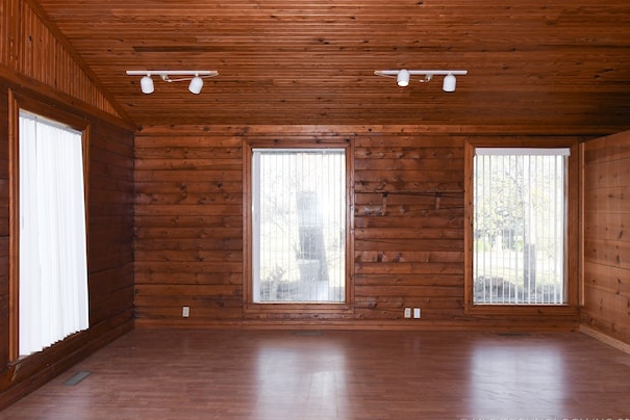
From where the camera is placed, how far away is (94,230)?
4.84m

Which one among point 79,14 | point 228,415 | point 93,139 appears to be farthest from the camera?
point 93,139

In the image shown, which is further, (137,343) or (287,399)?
(137,343)

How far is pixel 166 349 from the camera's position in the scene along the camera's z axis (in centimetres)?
494

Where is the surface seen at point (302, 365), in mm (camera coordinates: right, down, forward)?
(-111, 1377, 4429)

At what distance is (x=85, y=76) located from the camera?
477 centimetres

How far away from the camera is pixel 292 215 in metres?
5.91

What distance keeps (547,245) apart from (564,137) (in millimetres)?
1261

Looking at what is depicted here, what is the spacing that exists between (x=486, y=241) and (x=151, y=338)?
3.91m

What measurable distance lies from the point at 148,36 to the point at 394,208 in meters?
3.15

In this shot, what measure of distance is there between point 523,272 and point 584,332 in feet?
2.99

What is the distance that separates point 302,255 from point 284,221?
444 millimetres

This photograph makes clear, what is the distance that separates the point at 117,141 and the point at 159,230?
1.13m

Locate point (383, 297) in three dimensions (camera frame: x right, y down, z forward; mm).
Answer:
(796, 1021, 5816)

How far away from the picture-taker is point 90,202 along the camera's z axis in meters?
4.74

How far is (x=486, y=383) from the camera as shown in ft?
13.0

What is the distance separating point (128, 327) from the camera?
5677 mm

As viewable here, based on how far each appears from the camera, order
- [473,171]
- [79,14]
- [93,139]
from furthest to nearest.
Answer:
[473,171] → [93,139] → [79,14]

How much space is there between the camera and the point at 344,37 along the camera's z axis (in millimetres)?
4280

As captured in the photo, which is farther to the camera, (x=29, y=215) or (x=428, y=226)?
(x=428, y=226)

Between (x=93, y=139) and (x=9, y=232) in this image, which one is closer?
(x=9, y=232)

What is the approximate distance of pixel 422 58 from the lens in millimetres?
4534

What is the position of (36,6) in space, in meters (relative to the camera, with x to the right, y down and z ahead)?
(-2.16, -1.58, 3.91)
